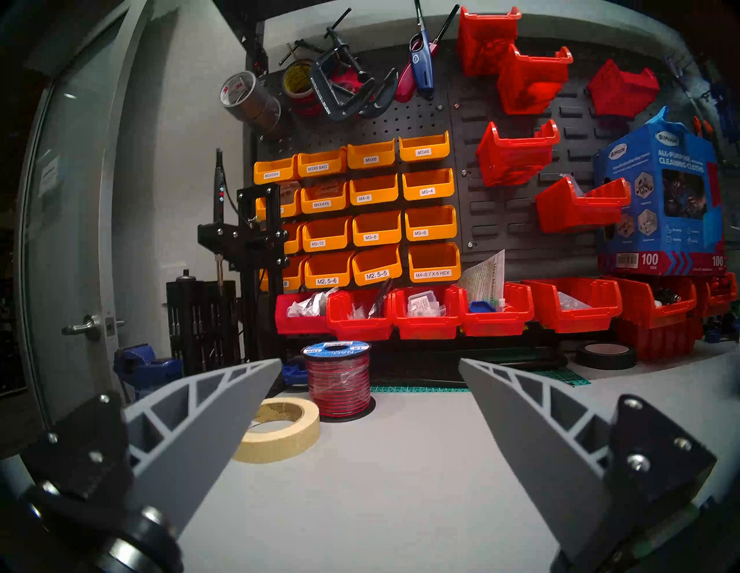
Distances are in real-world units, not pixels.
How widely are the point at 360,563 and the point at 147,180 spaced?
114.9cm

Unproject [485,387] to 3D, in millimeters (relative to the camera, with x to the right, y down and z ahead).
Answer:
(40, 34, 94)

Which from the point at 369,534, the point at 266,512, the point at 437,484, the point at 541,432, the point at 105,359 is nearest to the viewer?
the point at 541,432

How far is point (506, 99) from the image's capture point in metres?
0.503

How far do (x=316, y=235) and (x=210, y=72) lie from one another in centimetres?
75.7

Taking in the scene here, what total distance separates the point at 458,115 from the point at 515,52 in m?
0.183

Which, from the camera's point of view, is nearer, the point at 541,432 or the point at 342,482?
the point at 541,432

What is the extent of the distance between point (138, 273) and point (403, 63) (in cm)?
101.0

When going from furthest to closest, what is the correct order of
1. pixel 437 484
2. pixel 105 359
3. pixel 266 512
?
pixel 105 359, pixel 437 484, pixel 266 512

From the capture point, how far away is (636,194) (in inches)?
14.81

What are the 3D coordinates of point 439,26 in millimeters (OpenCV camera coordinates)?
(196, -734, 664)

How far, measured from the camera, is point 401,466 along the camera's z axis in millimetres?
250

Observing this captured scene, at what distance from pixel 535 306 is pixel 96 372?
1.217m

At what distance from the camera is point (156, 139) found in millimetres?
826

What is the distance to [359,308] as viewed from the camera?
51.8cm

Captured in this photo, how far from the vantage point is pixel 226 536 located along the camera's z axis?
163 mm

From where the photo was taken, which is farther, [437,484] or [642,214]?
[642,214]

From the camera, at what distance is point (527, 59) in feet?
1.265

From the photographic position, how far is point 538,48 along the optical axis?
1.703ft

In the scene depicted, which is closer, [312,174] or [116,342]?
[312,174]

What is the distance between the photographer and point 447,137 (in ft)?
1.618

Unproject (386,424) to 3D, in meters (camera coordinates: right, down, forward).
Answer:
(0.021, 0.167, 0.333)

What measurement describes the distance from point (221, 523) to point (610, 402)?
44.3 centimetres
